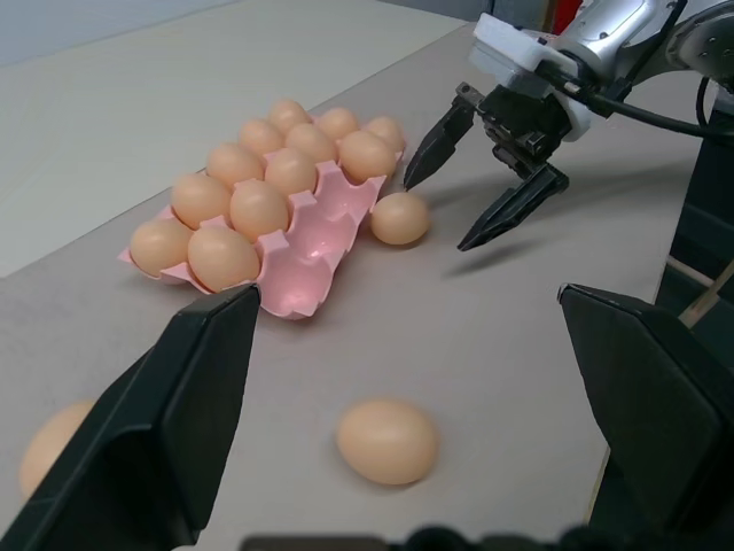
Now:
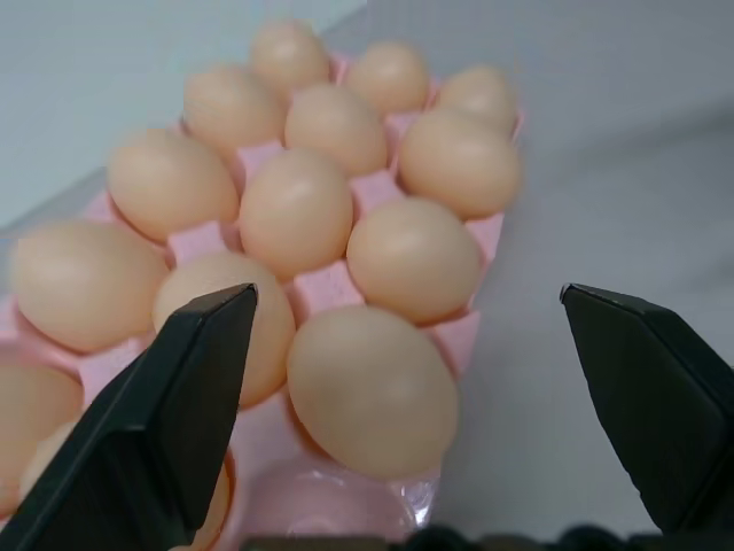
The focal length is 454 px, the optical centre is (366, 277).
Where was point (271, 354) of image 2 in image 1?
[278, 218]
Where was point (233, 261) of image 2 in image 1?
[263, 186]
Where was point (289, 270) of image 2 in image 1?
[287, 196]
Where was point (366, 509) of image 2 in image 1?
[317, 274]
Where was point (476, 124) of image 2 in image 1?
[375, 138]
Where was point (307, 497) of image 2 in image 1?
[293, 270]
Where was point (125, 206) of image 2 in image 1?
[213, 174]
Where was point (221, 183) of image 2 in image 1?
[256, 165]
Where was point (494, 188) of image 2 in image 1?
[383, 164]
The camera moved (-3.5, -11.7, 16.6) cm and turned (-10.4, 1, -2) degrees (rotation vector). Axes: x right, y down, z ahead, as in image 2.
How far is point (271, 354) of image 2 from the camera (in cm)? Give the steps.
In image 1: (278, 218)
Lens distortion: small
Without the rotation = (278, 218) rotated by (10.4, -1, 2) degrees = (270, 127)
Shift in y = 127 − 354 = -227 px
Pixels from centre = 127 − 277 = -150 px
Depth = (focal length × move down − pixels from centre × move ahead) ÷ shift = (454 × (-11.7) − (-150) × 16.6) ÷ (-227) = (-5311.8 − (-2490)) ÷ (-227) = -2821.8 ÷ (-227) = 12.4 cm
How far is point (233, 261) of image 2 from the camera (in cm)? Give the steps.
In image 1: (263, 186)
Lens distortion: small
Without the rotation = (263, 186) rotated by (10.4, -1, 2) degrees = (253, 91)
Shift in y = 91 − 261 = -170 px
Pixels from centre = 91 − 277 = -186 px
Depth = (focal length × move down − pixels from centre × move ahead) ÷ shift = (454 × (-11.7) − (-186) × 16.6) ÷ (-170) = (-5311.8 − (-3087.6)) ÷ (-170) = -2224.2 ÷ (-170) = 13.1 cm
